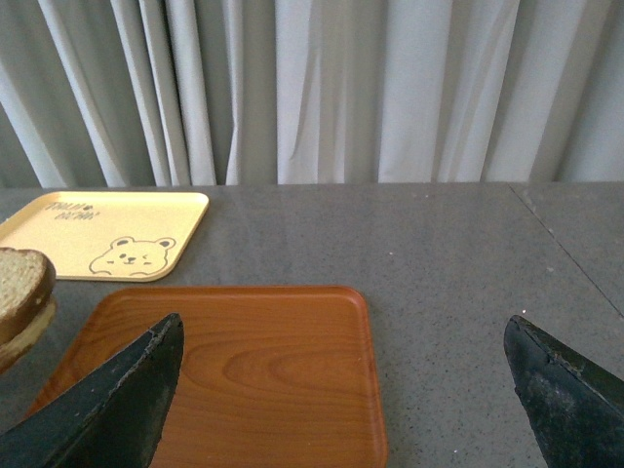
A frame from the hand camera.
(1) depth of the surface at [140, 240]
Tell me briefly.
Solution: Looks like 0.566 m.
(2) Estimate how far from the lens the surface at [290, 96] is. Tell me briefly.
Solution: 0.602 m, roughly.
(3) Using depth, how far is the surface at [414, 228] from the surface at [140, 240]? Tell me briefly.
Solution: Roughly 0.404 m.
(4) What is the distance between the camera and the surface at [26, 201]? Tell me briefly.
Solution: The depth is 0.682 m.
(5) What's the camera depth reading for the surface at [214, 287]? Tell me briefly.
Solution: Looks like 0.461 m.
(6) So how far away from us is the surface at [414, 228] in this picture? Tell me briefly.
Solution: Roughly 0.577 m from the viewpoint.
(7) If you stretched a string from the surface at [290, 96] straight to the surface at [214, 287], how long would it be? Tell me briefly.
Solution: It comes to 0.323 m.
